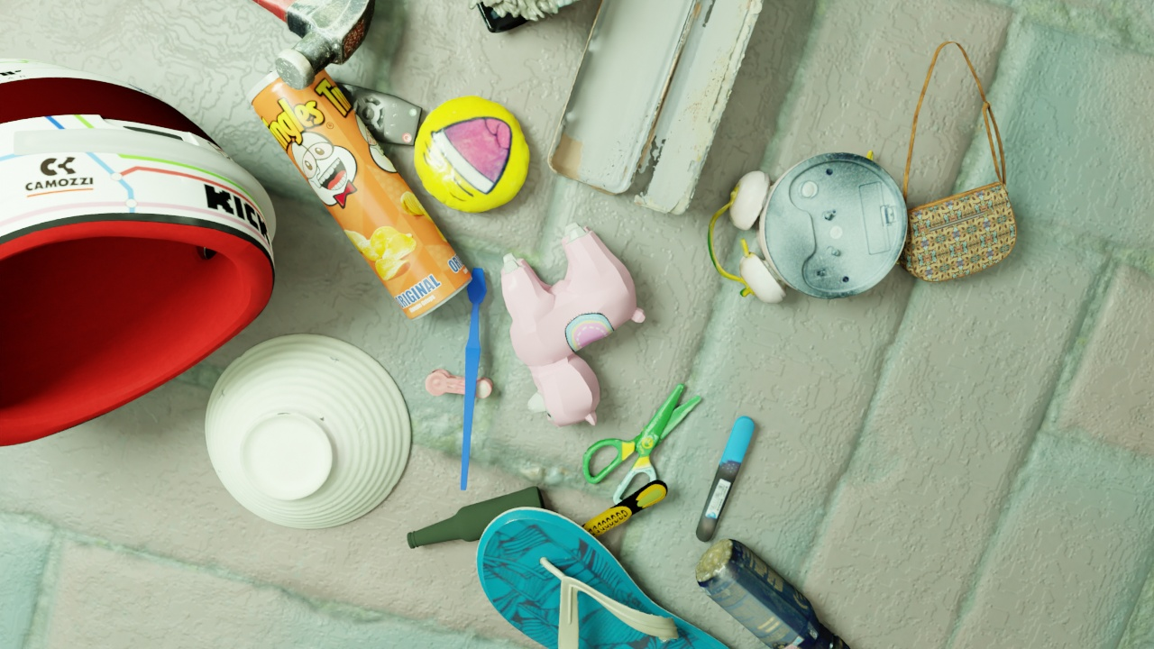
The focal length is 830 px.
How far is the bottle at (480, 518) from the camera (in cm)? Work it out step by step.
Edges: (408, 544), (543, 499)
Real size parallel to the image plane ~ 12.6 cm
Size in the image = sqrt((543 - 408)**2 + (544 - 499)**2) = 142 px
Depth = focal length * real size / size in the image = 830 * 12.6 / 142 = 73.6 cm
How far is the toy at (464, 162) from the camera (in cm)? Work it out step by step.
Edges: (471, 95), (471, 213)
Real size parallel to the image plane ~ 9.6 cm
Size in the image = 213 - 95 = 118 px
Depth = focal length * real size / size in the image = 830 * 9.6 / 118 = 67.5 cm
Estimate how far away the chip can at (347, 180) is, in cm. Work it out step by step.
Edges: (272, 73), (442, 304)
Real size parallel to the image plane ~ 22.8 cm
Size in the image = sqrt((442 - 272)**2 + (304 - 73)**2) = 287 px
Depth = focal length * real size / size in the image = 830 * 22.8 / 287 = 65.9 cm
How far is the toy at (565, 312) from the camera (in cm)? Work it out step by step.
Edges: (574, 222), (572, 424)
Real size parallel to the image plane ~ 16.8 cm
Size in the image = sqrt((574 - 572)**2 + (424 - 222)**2) = 202 px
Depth = focal length * real size / size in the image = 830 * 16.8 / 202 = 69.0 cm
